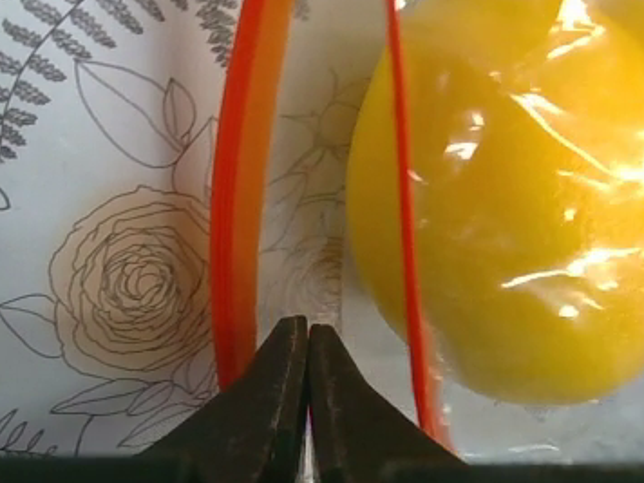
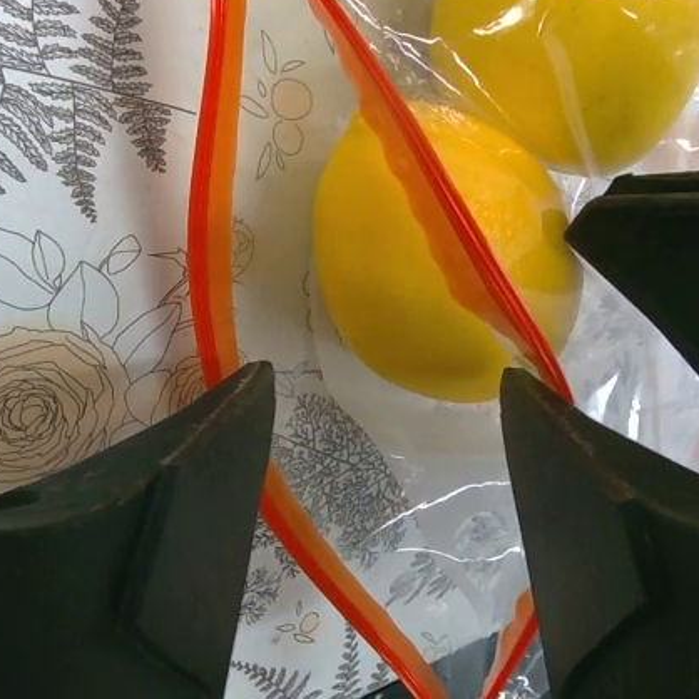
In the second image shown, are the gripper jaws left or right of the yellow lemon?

Left.

